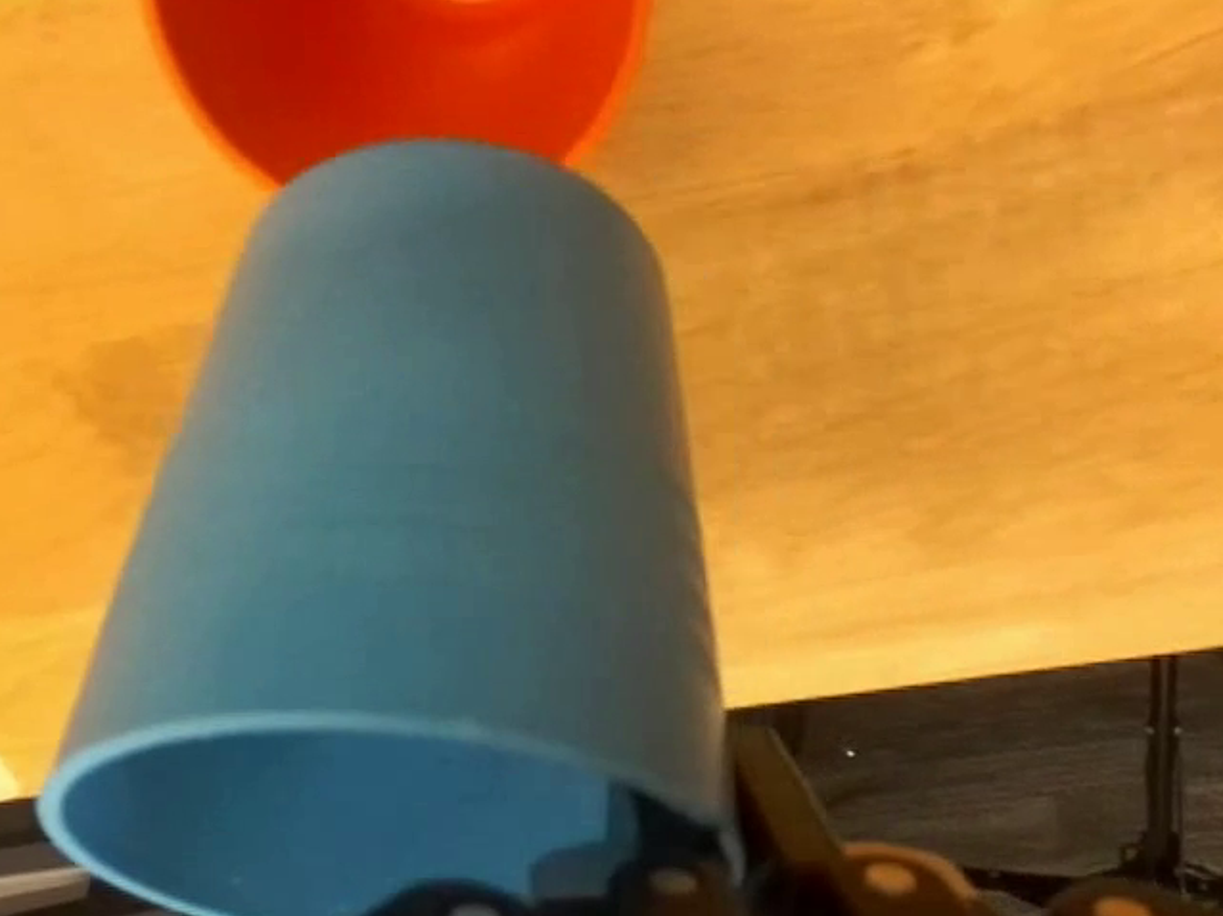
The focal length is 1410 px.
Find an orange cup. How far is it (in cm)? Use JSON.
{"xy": [326, 62], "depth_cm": 26.2}
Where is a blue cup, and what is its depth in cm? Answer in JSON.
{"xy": [403, 685], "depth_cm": 12.7}
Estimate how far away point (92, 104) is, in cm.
31.6
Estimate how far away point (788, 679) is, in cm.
39.2
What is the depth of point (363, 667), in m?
0.128
